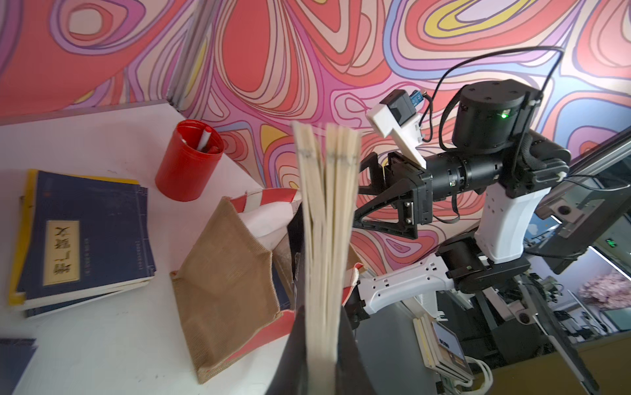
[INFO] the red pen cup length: 18 cm.
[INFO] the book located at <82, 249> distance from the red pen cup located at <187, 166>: 21 cm.
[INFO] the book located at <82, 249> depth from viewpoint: 33 cm.
